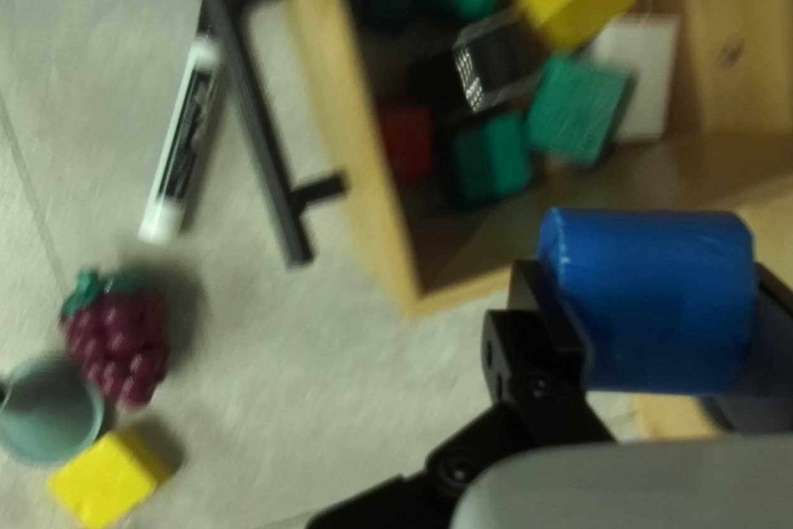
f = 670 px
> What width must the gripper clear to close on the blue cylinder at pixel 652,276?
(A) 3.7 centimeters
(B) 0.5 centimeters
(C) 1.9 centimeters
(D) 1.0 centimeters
A
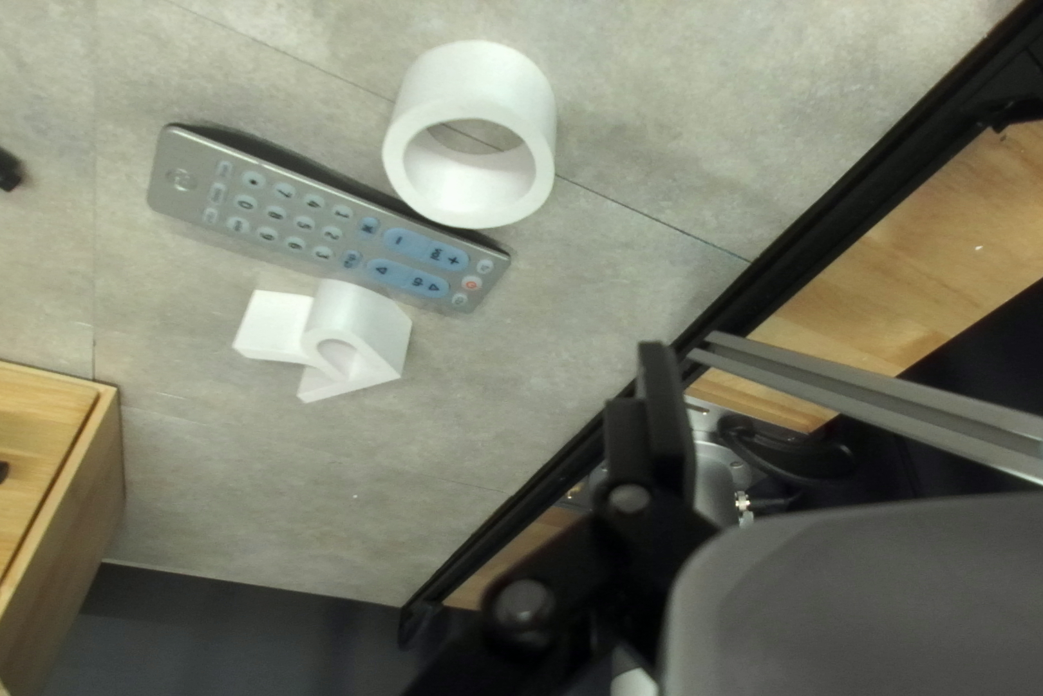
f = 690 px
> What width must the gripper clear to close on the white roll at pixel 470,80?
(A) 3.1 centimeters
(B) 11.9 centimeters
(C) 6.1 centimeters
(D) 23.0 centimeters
C
